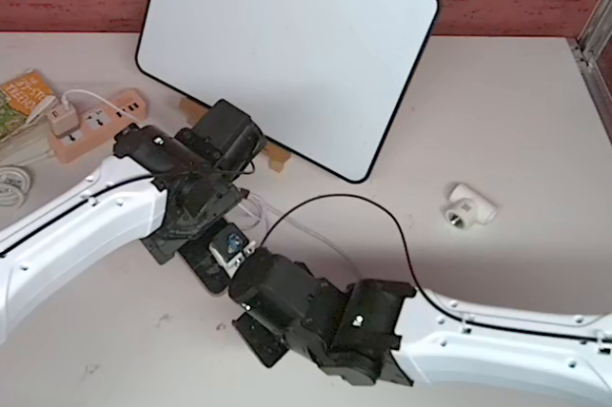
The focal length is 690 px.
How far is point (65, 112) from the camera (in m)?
1.03
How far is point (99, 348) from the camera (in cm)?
89.0
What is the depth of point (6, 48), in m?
1.23
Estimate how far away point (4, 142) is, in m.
1.04
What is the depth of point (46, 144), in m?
1.07
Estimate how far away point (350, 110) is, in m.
0.92
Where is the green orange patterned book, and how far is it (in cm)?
(9, 124), 107.6 cm
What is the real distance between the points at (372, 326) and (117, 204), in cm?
23.9
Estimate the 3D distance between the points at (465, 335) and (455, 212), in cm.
47.3
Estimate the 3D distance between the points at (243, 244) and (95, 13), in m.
0.65
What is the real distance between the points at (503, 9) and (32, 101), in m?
0.82
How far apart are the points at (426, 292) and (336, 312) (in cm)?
9.4
